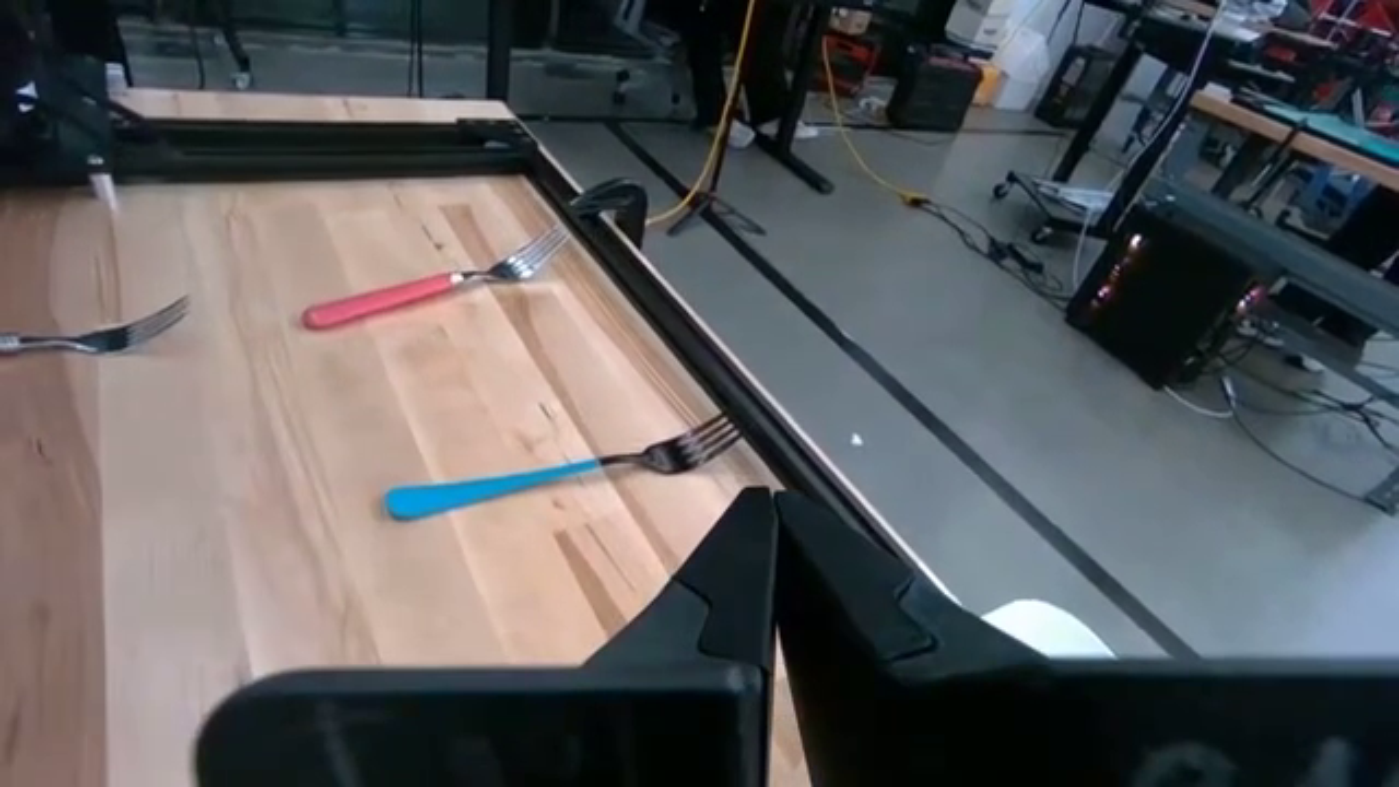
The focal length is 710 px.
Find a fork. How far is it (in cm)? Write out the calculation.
Location: (678, 455)
Edge pixels: (389, 513), (739, 435)
Apparent size = sqrt((739 - 389)^2 + (513 - 435)^2) = 359 px
Real size ≈ 20.2 cm
Depth = focal length * real size / apparent size = 710 * 20.2 / 359 = 39.9 cm
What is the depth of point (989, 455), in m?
2.018
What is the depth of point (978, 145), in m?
4.516
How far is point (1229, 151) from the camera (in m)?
2.902
